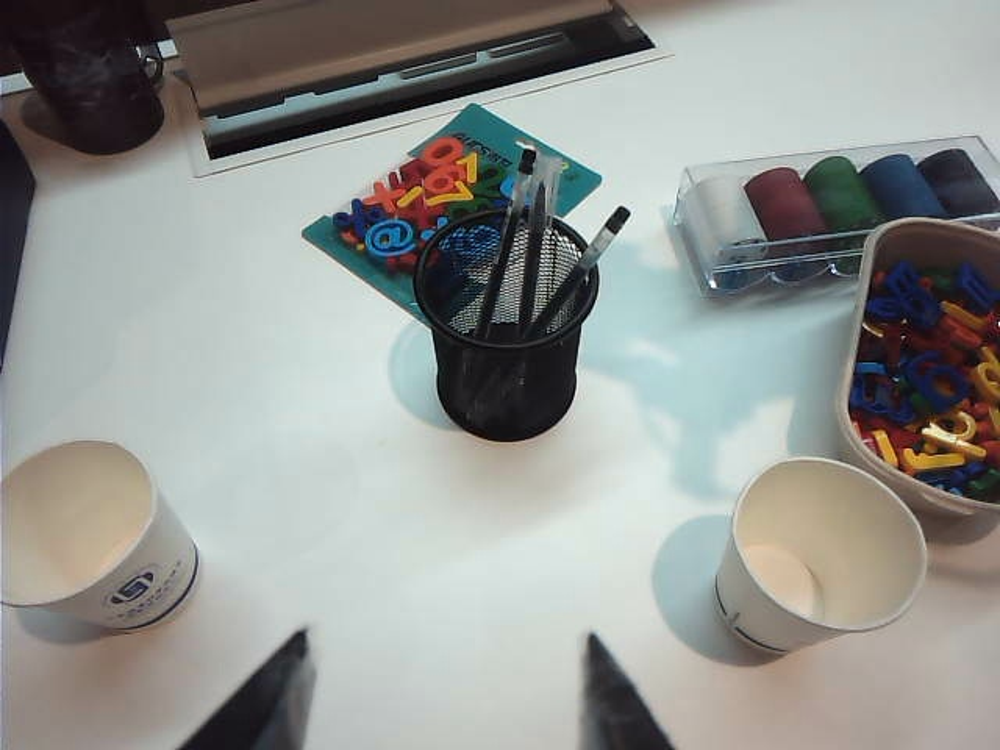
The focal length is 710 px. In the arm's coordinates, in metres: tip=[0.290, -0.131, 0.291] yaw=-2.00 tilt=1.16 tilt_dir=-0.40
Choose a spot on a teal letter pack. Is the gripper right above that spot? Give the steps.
Teal letter pack: pixel (452, 188)
Going straight down, the gripper lands: below the image
Offset right in the image ~ -0.053 m
Offset up in the image ~ 0.379 m
Image right, in the arm's axes = (cos(yaw), sin(yaw)) = (cos(-2.00), sin(-2.00)) = (-0.416, -0.909)
Image up, in the arm's axes = (-sin(yaw), cos(yaw)) = (0.909, -0.416)
Move = offset right * image right + offset up * image up = -0.053 * (-0.416, -0.909) + 0.379 * (0.909, -0.416) = (0.367, -0.109) m
New position = tip + move = (0.290, -0.131) + (0.367, -0.109) = (0.657, -0.240) m
Length of the move = sqrt(0.367**2 + (-0.109)**2) = 0.383 m
Lined up (within 0.02 m)? 0.383 >= 0.02, so no
